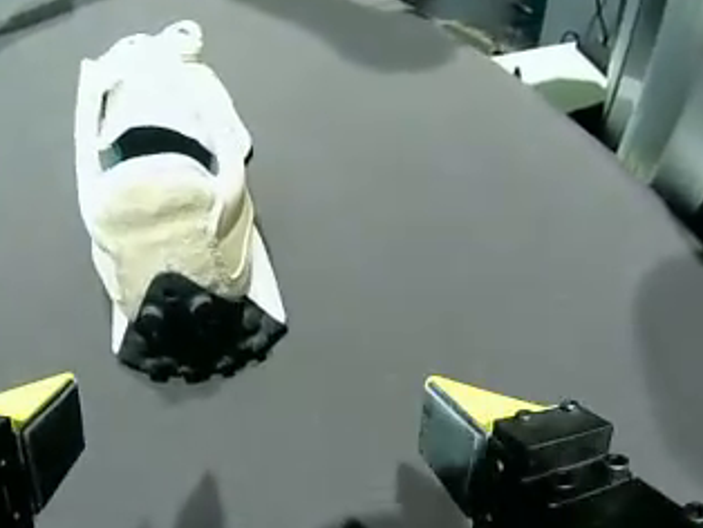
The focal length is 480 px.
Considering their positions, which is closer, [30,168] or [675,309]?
[675,309]

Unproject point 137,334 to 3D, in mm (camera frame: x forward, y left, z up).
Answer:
(203, 98, -35)

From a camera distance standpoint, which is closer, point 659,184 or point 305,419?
point 305,419

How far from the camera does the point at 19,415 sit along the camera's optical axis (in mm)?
74

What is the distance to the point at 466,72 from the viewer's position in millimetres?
427

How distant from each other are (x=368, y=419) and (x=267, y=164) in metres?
0.196

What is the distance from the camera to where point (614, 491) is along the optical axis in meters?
0.064

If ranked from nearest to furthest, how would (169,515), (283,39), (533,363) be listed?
1. (169,515)
2. (533,363)
3. (283,39)

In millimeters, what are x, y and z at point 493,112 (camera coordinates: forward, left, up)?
(386, -127, 127)

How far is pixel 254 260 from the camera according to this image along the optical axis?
24.9cm

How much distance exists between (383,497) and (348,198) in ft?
0.623

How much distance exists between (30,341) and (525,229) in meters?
0.317

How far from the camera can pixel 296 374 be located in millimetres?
234

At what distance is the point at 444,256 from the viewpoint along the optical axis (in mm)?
286

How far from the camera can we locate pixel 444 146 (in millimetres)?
352

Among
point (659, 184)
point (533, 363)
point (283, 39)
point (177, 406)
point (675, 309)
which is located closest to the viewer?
point (177, 406)

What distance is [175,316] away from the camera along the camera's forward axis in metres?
0.175

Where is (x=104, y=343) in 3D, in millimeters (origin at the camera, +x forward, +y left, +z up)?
(234, 134, -47)

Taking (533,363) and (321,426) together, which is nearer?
(321,426)

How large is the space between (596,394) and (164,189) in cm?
23.6

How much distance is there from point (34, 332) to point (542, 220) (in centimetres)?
33.3

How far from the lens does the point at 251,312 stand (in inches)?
8.60

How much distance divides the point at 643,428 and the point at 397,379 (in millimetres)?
146
